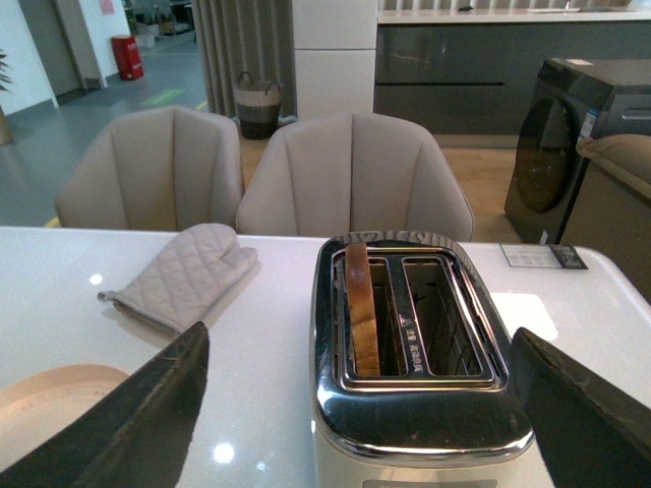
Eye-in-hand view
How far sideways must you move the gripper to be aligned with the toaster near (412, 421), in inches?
Right: 1.8 in.
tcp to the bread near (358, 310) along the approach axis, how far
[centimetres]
17.0 cm.
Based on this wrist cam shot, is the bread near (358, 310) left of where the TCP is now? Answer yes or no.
No.
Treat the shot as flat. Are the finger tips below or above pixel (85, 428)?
Above.
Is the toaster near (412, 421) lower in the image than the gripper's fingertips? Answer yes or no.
Yes.
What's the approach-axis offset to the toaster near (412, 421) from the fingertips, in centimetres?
8.7 cm.
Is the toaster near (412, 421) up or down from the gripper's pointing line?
Down.
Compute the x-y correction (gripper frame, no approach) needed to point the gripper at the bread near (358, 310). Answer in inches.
Right: 0.7 in, down: 5.0 in.
